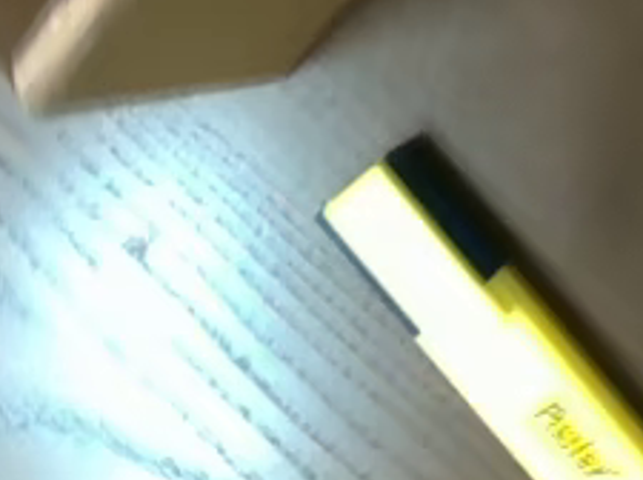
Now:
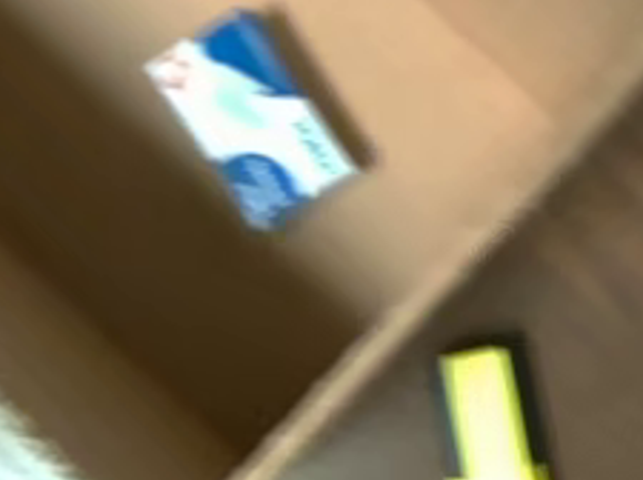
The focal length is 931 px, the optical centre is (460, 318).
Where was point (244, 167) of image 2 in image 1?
out of view
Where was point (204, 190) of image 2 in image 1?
out of view
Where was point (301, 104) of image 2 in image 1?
out of view
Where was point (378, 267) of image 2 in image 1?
out of view
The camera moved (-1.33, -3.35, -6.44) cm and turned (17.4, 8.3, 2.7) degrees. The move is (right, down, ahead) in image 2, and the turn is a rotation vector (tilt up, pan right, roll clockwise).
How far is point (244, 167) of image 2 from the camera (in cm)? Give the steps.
In image 1: out of view, so can't triangulate
Estimated depth ≈ 24.1 cm
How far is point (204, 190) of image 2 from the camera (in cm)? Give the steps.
In image 1: out of view, so can't triangulate
Estimated depth ≈ 25.7 cm
